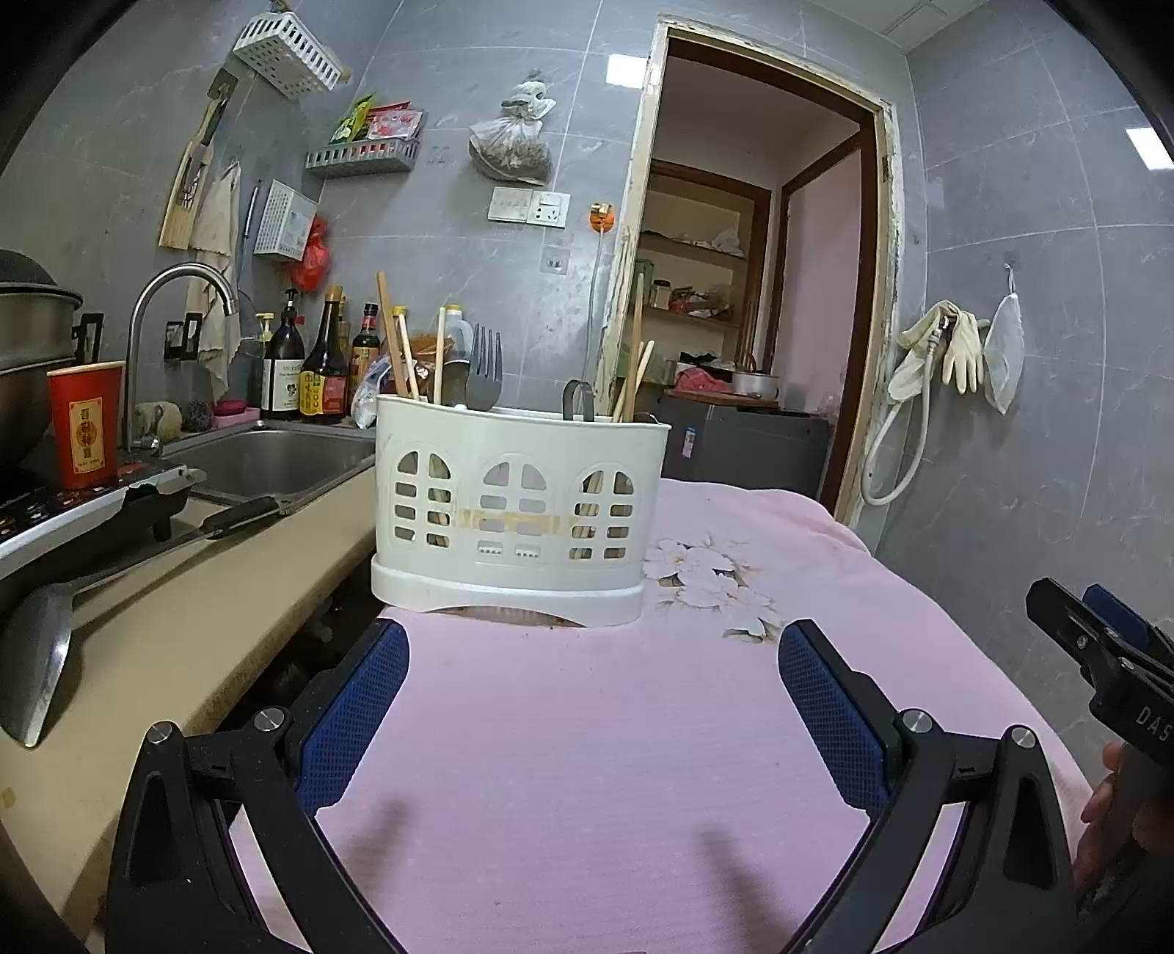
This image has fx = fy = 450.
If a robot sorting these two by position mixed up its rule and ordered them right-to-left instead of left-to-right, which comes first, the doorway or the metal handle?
The doorway
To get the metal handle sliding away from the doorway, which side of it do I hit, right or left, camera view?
Right
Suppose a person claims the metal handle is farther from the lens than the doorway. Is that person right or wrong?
Wrong
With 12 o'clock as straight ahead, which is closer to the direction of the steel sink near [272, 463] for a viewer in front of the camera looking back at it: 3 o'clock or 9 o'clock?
3 o'clock
